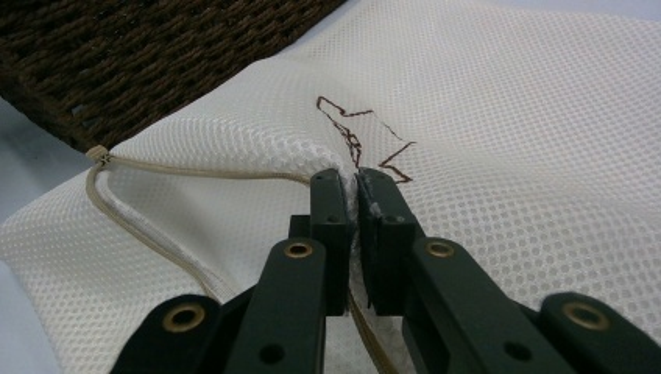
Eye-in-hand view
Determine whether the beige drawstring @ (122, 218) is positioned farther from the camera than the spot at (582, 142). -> no
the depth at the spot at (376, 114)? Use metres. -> 0.222
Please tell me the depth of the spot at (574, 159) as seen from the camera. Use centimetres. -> 17.9
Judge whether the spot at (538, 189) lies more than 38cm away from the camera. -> no
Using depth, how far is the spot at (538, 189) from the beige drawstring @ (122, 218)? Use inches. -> 7.6
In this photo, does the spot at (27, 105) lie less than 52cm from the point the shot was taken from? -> yes
